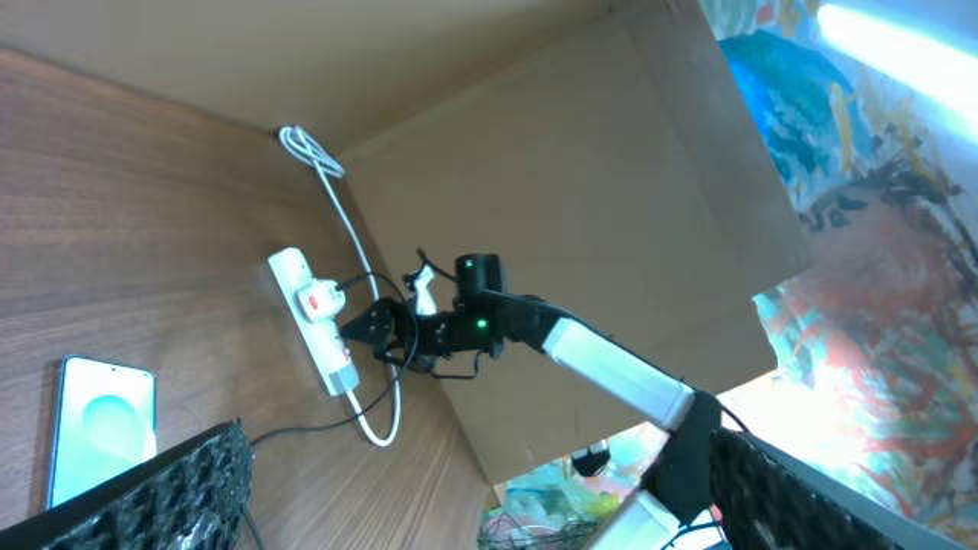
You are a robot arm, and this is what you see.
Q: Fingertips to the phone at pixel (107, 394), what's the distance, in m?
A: 0.384
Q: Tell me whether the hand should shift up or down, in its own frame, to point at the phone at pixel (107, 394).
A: down
